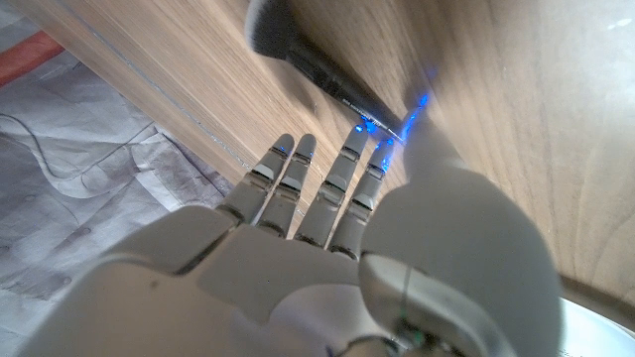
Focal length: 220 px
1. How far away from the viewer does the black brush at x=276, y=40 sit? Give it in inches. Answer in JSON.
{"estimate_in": 5.0}
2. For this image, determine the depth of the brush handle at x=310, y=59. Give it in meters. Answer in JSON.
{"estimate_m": 0.132}
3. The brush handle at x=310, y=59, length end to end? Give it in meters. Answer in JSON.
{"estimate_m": 0.083}
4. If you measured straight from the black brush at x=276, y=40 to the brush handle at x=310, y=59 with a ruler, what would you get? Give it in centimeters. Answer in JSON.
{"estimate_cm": 2.1}
